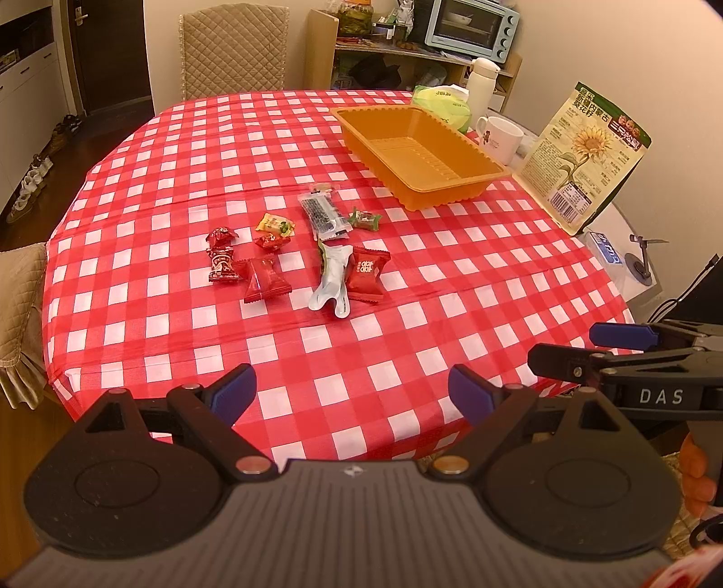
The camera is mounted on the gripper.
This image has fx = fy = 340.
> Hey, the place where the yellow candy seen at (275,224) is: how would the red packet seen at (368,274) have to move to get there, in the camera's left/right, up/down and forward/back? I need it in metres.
Left 0.116 m, up 0.066 m and forward 0.046 m
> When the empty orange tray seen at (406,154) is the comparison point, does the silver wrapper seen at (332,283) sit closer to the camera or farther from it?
Closer
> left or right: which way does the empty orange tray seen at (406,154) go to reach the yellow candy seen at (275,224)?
Left
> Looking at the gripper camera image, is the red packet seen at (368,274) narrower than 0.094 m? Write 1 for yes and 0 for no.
1
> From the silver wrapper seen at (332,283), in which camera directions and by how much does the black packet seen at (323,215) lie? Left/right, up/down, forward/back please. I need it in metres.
Left 0.016 m, up 0.088 m and forward 0.070 m
